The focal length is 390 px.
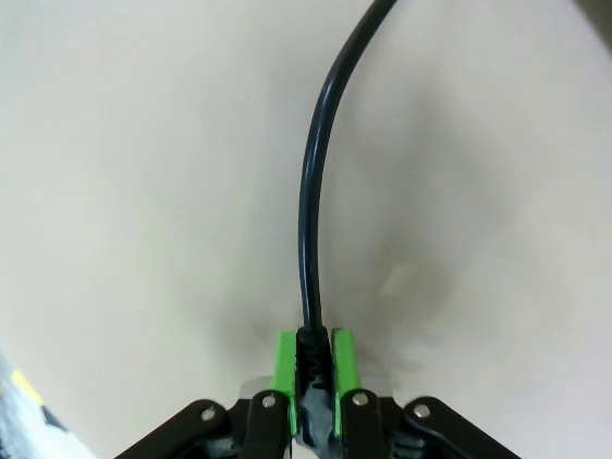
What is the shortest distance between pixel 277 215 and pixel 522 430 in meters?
0.18

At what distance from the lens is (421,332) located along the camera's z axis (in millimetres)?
175

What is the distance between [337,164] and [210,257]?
72mm

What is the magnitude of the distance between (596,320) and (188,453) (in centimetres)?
19.5

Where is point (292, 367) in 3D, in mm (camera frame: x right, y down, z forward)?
(-4, 44, 121)

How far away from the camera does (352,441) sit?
0.08m

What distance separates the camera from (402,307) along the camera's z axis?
17.3 centimetres

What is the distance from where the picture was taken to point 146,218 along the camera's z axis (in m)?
0.18

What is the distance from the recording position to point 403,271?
0.557 feet

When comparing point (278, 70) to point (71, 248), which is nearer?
point (278, 70)

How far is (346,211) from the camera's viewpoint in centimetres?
16.7

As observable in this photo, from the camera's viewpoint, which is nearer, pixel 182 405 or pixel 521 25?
pixel 521 25

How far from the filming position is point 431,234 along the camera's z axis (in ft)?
0.54

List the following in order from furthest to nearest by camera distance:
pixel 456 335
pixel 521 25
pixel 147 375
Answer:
1. pixel 147 375
2. pixel 456 335
3. pixel 521 25

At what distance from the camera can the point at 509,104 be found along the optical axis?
14.7 cm

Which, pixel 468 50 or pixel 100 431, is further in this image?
pixel 100 431

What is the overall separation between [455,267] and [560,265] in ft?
0.18

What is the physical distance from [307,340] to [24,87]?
0.21 meters

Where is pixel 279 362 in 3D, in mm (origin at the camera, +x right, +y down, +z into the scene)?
(-9, 44, 124)

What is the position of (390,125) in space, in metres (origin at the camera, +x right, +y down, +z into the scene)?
(0.035, -0.043, 0.157)

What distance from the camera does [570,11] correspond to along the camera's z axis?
0.427 feet

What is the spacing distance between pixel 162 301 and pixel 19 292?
0.11m

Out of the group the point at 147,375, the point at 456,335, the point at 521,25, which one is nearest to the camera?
the point at 521,25
